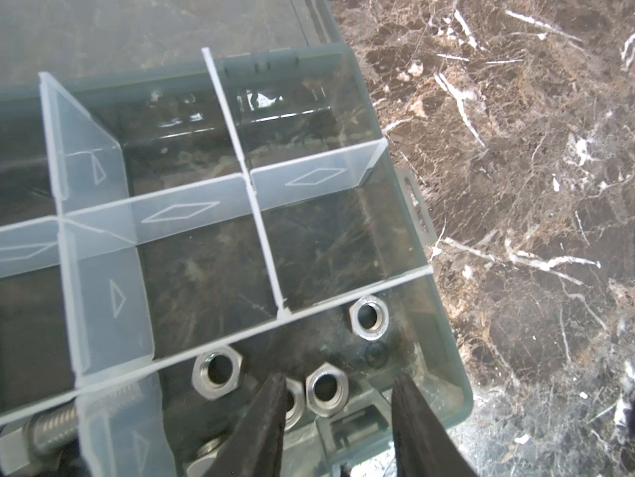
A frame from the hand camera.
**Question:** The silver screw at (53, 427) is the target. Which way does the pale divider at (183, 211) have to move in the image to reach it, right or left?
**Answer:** Left

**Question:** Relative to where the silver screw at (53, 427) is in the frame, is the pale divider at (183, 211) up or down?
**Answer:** Up

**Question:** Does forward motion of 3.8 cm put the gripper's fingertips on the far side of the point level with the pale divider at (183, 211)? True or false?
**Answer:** False

